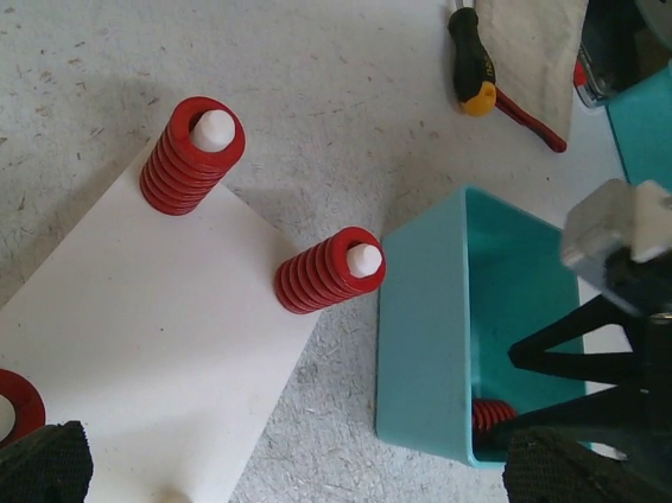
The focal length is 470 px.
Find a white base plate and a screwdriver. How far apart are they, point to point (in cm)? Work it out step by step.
White base plate: at (151, 332), depth ≈ 20.3 cm
Screwdriver: at (473, 65), depth ≈ 37.4 cm
Gap across the image ≈ 28.9 cm
Depth gap = 37.4 − 20.3 = 17.1 cm
Total distance = √(gap across the image² + depth gap²) = √(28.9² + 17.1²) = 33.6 cm
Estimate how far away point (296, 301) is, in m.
0.229
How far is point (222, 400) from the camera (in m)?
0.213
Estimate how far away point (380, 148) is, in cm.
32.5
